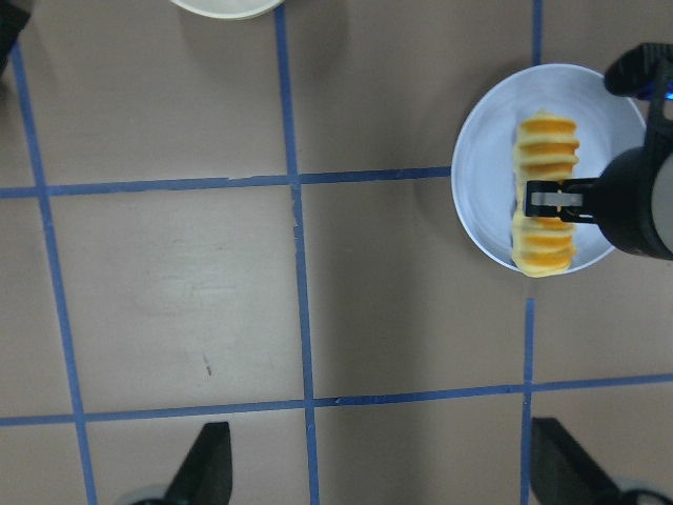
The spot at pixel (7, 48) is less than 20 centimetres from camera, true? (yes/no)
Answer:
no
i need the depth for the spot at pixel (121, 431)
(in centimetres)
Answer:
Looks like 52 centimetres.
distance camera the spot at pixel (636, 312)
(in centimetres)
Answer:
53 centimetres or so.
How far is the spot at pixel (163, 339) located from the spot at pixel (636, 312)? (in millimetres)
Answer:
About 509 millimetres apart.
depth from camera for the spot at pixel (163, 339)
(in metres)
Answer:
0.50 metres from the camera.
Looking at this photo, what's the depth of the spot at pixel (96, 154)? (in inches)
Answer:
Estimated at 18 inches.
